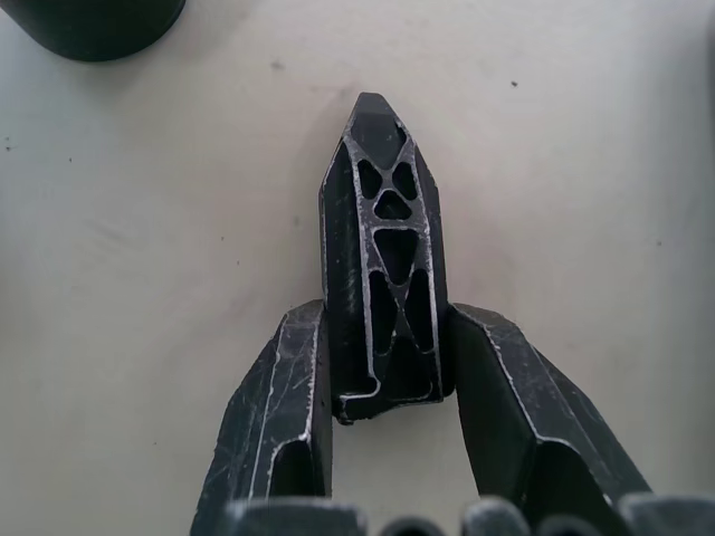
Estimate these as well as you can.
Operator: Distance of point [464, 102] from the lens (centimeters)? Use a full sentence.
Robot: Point [464, 102] has a depth from the camera of 10.9 centimeters.
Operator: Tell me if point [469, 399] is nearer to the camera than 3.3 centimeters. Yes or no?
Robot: No
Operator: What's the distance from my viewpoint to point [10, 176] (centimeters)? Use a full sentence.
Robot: The z-distance from the camera to point [10, 176] is 10.5 centimeters.
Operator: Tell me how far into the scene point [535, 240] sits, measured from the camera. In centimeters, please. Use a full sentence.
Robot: Point [535, 240] is at a depth of 10.4 centimeters.
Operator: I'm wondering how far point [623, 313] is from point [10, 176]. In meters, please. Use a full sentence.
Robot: The Euclidean distance from point [10, 176] to point [623, 313] measures 0.151 meters.
